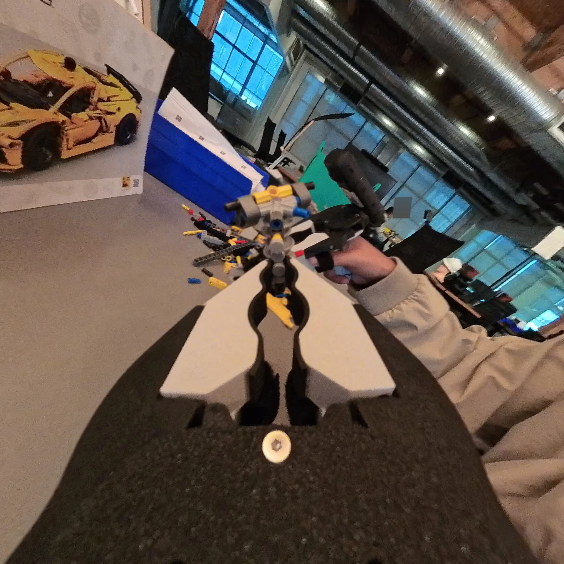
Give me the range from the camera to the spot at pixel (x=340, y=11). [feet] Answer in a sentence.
It's roughly 12.9 feet from the lens.
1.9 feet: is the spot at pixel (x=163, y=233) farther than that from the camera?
No.
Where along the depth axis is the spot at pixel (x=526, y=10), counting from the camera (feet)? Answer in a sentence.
The depth is 8.5 feet.
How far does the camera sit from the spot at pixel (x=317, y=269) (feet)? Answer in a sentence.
The spot at pixel (x=317, y=269) sits about 1.2 feet away.
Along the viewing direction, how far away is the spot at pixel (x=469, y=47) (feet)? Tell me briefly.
Roughly 8.2 feet.
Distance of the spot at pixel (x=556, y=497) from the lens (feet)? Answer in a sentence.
It's about 0.8 feet away.
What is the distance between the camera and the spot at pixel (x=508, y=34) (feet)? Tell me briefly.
Roughly 9.1 feet.
